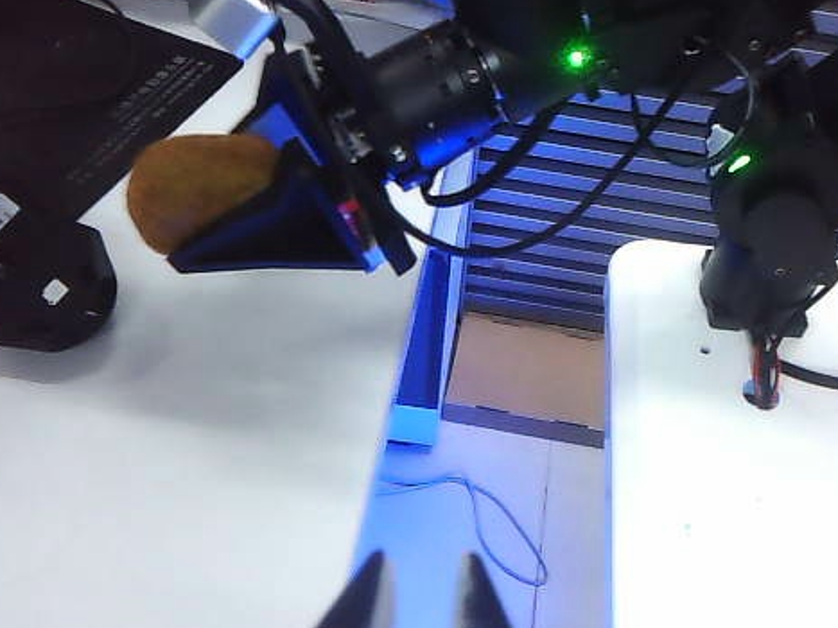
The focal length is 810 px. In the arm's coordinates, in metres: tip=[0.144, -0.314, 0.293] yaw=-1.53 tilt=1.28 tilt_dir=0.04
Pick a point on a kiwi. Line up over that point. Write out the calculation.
Kiwi: at (200, 183)
Spot straight below the gripper: below the picture
Error right in the picture ≈ -0.117 m
Error up in the picture ≈ 0.212 m
Picture right, in the arm's axes = (cos(yaw), sin(yaw)) = (cos(-1.53), sin(-1.53)) = (0.041, -0.999)
Picture up, in the arm's axes = (-sin(yaw), cos(yaw)) = (0.999, 0.041)
Move = error right · picture right + error up · picture up = -0.117 · (0.041, -0.999) + 0.212 · (0.999, 0.041) = (0.207, 0.126) m
Goal = tip + move = (0.144, -0.314) + (0.207, 0.126) = (0.351, -0.188) m
Distance to move = √(0.207² + 0.126²) = 0.242 m
Lined up to begin with (within 0.02 m)? 0.242 ≥ 0.02, so no
